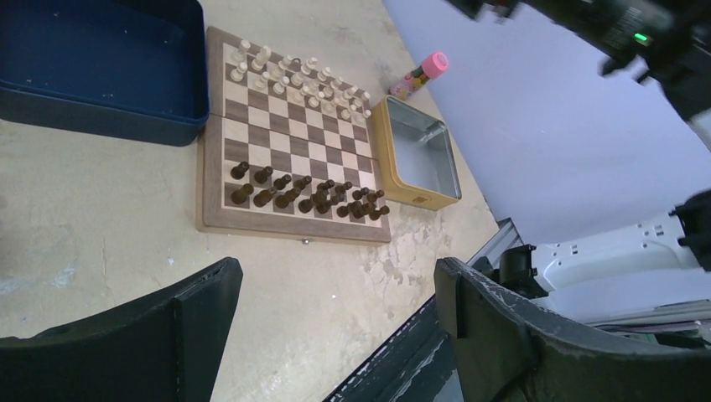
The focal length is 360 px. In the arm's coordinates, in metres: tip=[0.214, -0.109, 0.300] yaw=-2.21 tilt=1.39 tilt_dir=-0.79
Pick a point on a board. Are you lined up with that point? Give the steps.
Board: pixel (267, 130)
Going straight down, the gripper lands at: (163, 343)
Gap right in the image ≈ 0.058 m
Gap up in the image ≈ 0.275 m
Image right, in the arm's axes = (cos(yaw), sin(yaw)) = (cos(-2.21), sin(-2.21)) = (-0.597, -0.803)
Image up, in the arm's axes = (-sin(yaw), cos(yaw)) = (0.803, -0.597)
Move = gap right × image right + gap up × image up = 0.058 × (-0.597, -0.803) + 0.275 × (0.803, -0.597) = (0.186, -0.211) m
New position = tip + move = (0.214, -0.109) + (0.186, -0.211) = (0.400, -0.320) m
Distance to move = √(0.186² + (-0.211)²) = 0.281 m
Lined up (within 0.02 m)? 0.281 ≥ 0.02, so no
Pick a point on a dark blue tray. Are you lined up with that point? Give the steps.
Dark blue tray: pixel (105, 69)
Going straight down, the gripper lands at: (163, 343)
Gap right in the image ≈ -0.132 m
Gap up in the image ≈ 0.277 m
Image right, in the arm's axes = (cos(yaw), sin(yaw)) = (cos(-2.21), sin(-2.21)) = (-0.597, -0.803)
Image up, in the arm's axes = (-sin(yaw), cos(yaw)) = (0.803, -0.597)
Move = gap right × image right + gap up × image up = -0.132 × (-0.597, -0.803) + 0.277 × (0.803, -0.597) = (0.301, -0.059) m
New position = tip + move = (0.214, -0.109) + (0.301, -0.059) = (0.515, -0.168) m
Distance to move = √(0.301² + (-0.059)²) = 0.307 m
Lined up (within 0.02 m)? 0.307 ≥ 0.02, so no
